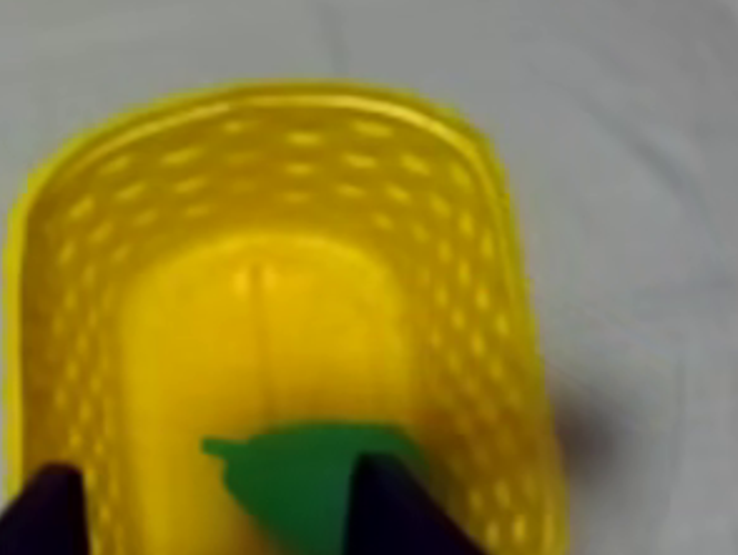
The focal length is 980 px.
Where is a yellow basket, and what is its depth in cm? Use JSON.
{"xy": [267, 282], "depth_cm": 43.5}
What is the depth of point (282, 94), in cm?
35.6
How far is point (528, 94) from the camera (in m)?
0.461
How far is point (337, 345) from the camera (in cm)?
42.5
